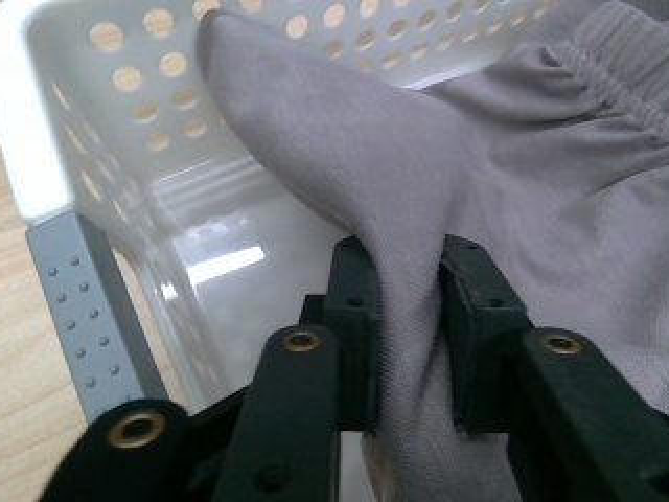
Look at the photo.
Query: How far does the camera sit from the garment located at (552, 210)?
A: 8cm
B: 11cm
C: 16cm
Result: C
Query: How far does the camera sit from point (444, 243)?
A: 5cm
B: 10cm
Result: B
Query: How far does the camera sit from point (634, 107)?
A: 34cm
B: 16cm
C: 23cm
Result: B
